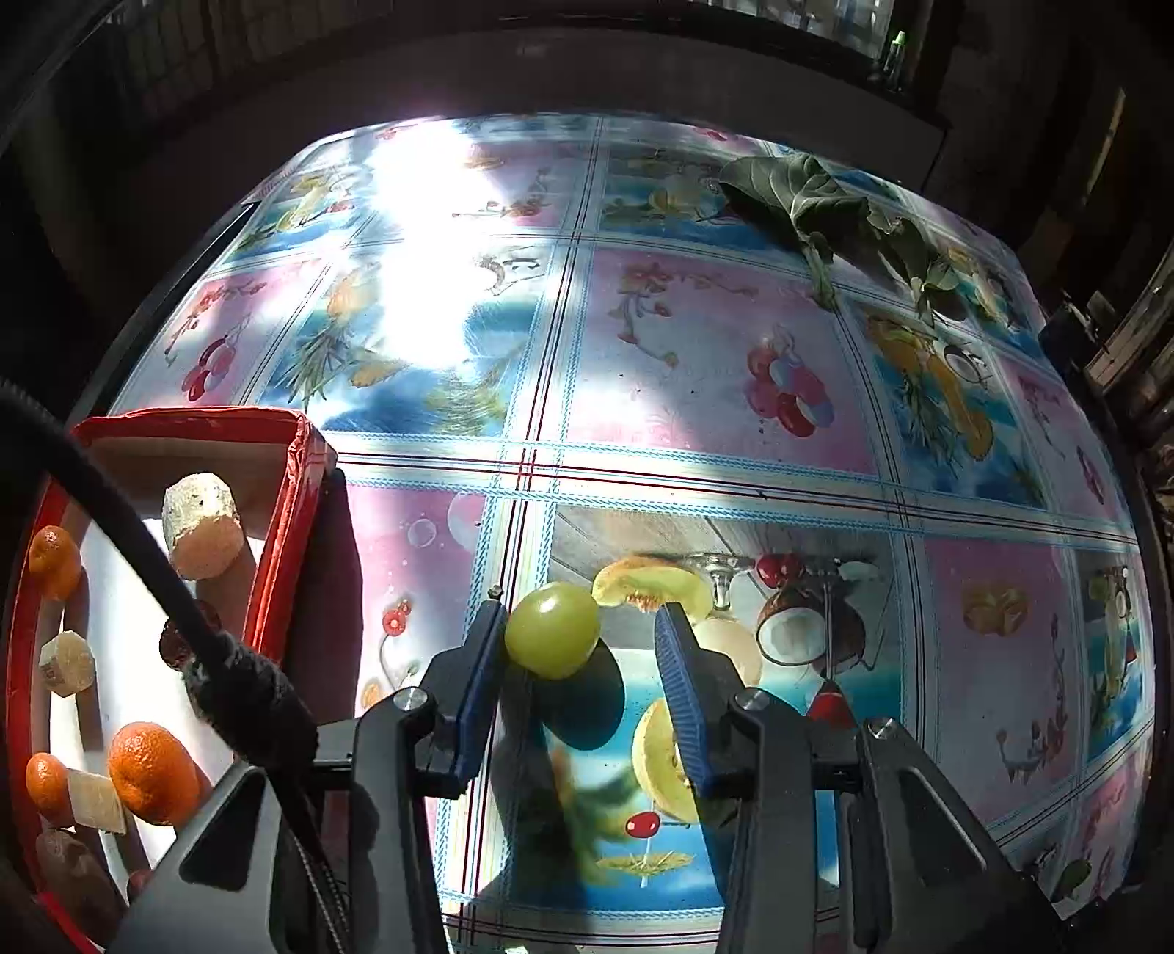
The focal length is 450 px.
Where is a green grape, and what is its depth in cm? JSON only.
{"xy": [552, 630], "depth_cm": 10.7}
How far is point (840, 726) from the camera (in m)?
0.111
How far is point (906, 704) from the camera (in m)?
0.113
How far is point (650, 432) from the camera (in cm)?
15.7
